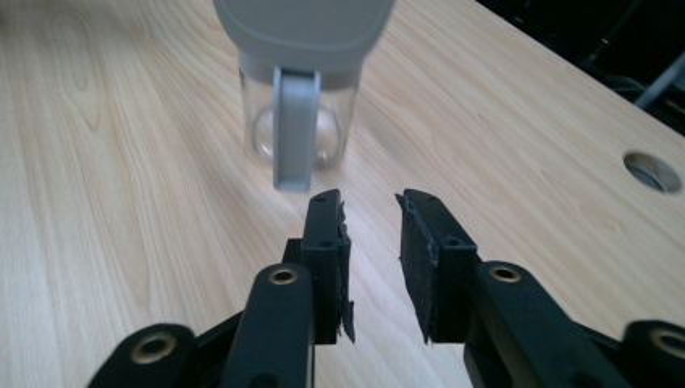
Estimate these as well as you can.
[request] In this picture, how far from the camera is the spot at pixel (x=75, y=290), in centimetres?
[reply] approx. 18.1 cm
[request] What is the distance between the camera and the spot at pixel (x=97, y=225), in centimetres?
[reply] approx. 20.4 cm
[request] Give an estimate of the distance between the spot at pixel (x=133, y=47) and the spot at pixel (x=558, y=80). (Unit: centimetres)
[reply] approx. 43.0 cm
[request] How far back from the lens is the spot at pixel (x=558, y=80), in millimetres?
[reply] approx. 383 mm
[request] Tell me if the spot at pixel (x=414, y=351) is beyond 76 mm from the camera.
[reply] yes
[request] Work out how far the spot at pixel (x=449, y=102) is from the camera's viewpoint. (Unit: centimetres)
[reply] approx. 32.9 cm
